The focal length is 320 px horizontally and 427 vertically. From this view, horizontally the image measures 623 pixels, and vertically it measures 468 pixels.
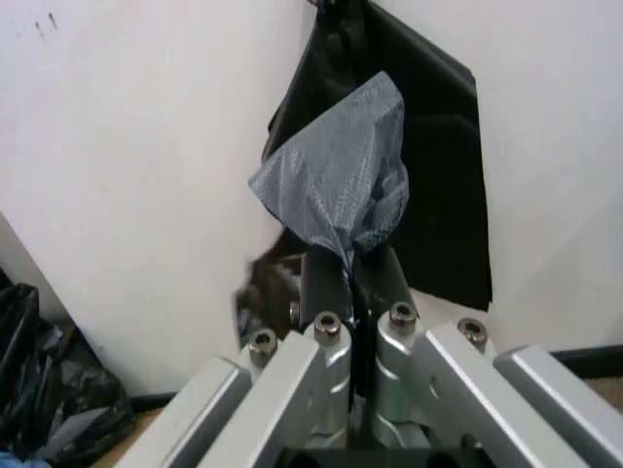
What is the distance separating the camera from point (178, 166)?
1.785 feet

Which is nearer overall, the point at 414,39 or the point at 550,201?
the point at 414,39

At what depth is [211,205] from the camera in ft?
1.85

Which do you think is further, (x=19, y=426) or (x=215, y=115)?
(x=19, y=426)

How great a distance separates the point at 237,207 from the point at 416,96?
0.32 m

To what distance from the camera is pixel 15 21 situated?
0.49 meters

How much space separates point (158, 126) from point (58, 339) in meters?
0.62

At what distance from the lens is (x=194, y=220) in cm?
58.4

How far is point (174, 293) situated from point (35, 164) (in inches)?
12.35

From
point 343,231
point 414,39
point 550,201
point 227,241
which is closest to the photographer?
point 343,231

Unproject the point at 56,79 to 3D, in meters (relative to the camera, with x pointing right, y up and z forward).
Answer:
(-0.414, 0.195, 0.518)

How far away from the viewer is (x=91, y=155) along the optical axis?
0.57 meters

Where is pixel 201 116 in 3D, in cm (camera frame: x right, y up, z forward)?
(-16.9, 14.3, 50.1)

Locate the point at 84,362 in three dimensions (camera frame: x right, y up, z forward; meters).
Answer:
(-0.535, -0.226, 0.752)

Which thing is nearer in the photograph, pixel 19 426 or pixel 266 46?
pixel 266 46

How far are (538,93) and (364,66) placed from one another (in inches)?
8.96

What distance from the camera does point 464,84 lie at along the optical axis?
36.0cm

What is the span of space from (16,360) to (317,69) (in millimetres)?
920

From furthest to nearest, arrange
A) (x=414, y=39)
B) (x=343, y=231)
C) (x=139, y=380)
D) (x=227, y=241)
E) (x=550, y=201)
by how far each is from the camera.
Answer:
(x=139, y=380), (x=227, y=241), (x=550, y=201), (x=414, y=39), (x=343, y=231)

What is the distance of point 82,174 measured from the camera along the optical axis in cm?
58.7

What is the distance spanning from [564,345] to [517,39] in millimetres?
412

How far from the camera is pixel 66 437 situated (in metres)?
0.68

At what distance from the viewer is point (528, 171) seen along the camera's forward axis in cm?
44.2
